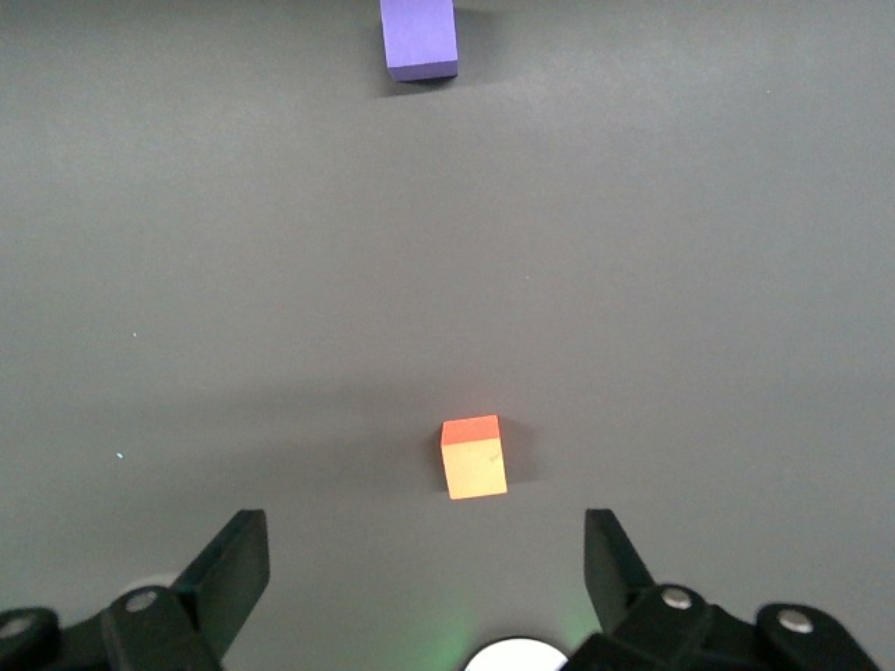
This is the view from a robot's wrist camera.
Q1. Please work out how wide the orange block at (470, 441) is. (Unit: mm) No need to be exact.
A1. 58

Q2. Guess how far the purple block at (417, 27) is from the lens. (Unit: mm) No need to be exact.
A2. 458

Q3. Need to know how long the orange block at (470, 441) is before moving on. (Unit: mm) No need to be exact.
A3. 82

